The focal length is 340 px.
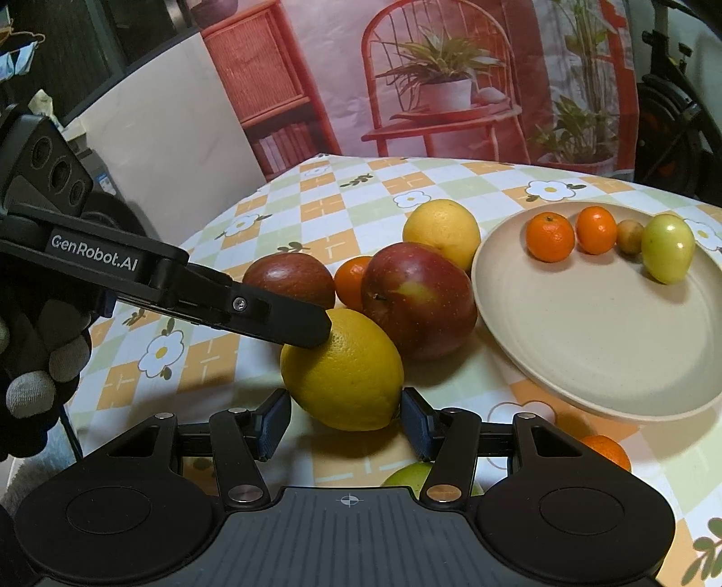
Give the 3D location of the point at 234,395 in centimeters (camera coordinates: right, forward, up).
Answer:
(-7.5, 21.7, -5.4)

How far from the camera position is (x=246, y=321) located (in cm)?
12.6

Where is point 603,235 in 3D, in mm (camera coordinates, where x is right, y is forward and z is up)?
(181, 180, 56)

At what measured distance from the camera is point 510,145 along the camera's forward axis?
78.2 centimetres

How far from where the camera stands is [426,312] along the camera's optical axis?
0.523 feet

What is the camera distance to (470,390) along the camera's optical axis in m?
0.168

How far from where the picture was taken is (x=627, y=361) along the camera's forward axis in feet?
0.447

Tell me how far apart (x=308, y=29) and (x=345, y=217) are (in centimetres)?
61.0

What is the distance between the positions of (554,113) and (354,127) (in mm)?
596

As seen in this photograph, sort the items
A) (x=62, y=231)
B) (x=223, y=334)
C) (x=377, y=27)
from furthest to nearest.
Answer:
(x=377, y=27) > (x=223, y=334) > (x=62, y=231)

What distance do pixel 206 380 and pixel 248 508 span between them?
7.91 inches

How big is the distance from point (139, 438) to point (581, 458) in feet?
0.356

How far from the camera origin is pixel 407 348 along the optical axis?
0.567 feet

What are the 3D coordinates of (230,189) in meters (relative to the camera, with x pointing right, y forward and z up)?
(-0.419, 1.121, 0.458)

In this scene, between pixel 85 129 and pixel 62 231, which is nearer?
pixel 62 231

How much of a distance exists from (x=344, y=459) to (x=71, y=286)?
0.153m

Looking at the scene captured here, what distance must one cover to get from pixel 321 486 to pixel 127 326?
32.3 centimetres

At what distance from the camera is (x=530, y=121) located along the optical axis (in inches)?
28.76

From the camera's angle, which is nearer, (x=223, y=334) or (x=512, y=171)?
(x=223, y=334)

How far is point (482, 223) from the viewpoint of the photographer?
0.278 metres

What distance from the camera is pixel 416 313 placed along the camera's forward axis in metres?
0.161

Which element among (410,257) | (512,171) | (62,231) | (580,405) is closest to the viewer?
(62,231)

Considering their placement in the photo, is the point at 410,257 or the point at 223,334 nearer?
the point at 410,257
